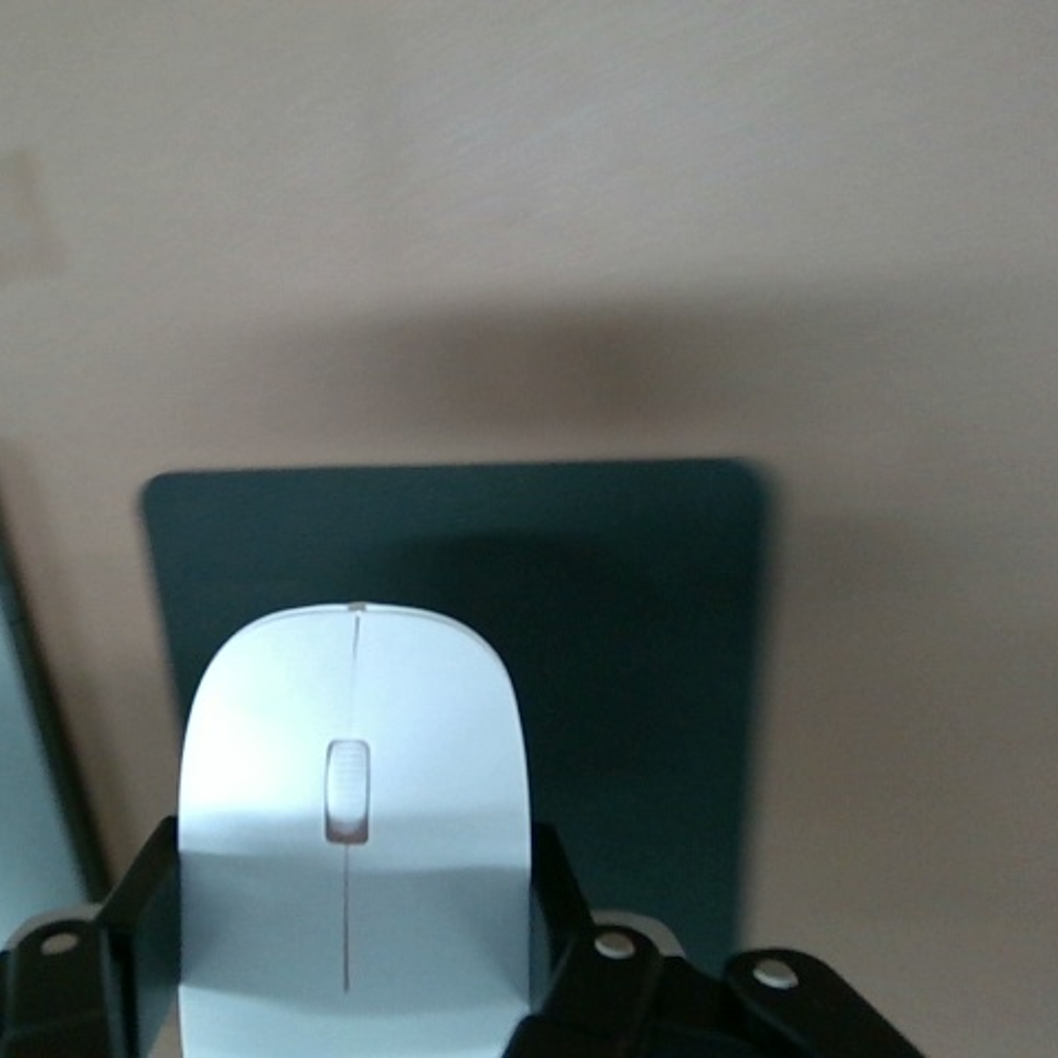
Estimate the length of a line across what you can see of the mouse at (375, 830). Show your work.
True size ~ 5.6 cm
Edge pixels: (179, 830), (530, 830)
Size in pixels = 530 - 179 = 351 px
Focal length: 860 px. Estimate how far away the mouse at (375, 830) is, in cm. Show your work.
Depth = focal length * true size / size in pixels = 860 * 5.6 / 351 = 13.7 cm
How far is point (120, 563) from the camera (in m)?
0.23
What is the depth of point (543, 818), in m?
0.24
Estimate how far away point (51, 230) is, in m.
0.21
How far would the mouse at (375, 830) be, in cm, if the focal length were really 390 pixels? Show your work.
Depth = focal length * true size / size in pixels = 390 * 5.6 / 351 = 6.2 cm
